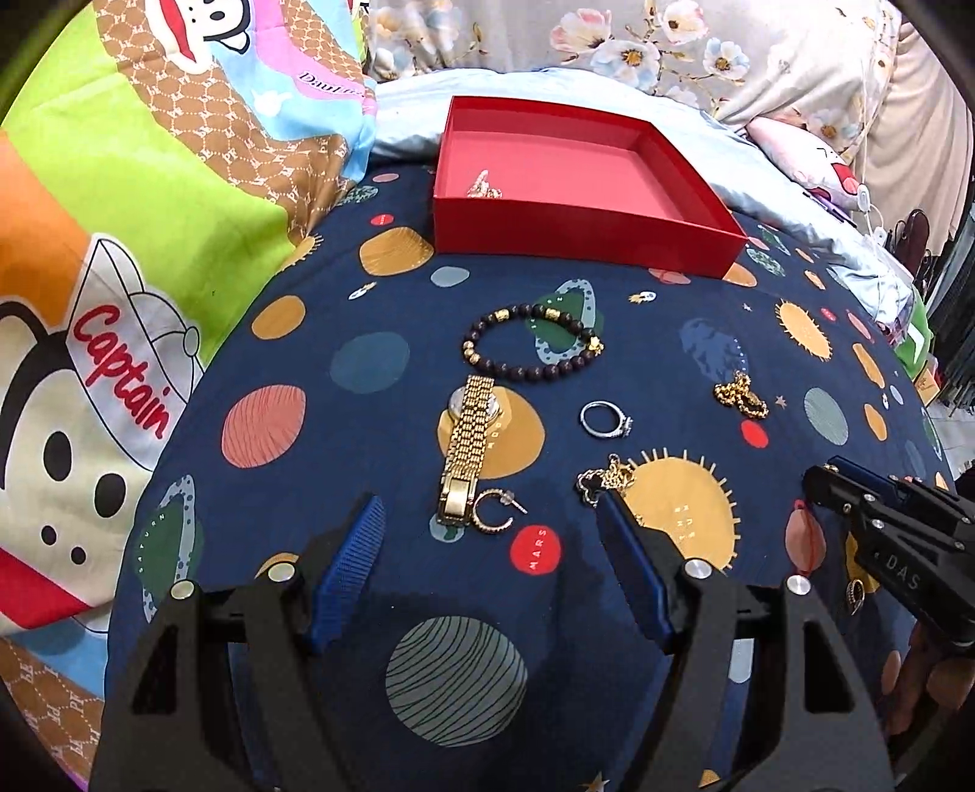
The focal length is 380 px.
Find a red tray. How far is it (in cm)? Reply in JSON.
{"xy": [594, 185], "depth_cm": 31.6}
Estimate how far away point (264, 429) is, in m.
0.153
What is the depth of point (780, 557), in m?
0.125
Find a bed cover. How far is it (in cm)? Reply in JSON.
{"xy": [323, 399], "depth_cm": 16.6}
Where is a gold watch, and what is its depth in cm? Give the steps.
Pixel: (465, 449)
Opposite edges: (448, 447), (484, 454)
Size in the image = sqrt((484 - 448)**2 + (454 - 447)**2) = 37 px
Physical size ~ 1.5 cm
Distance from the camera = focal length * physical size / size in the image = 380 * 1.5 / 37 = 15.4 cm
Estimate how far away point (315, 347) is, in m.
0.187
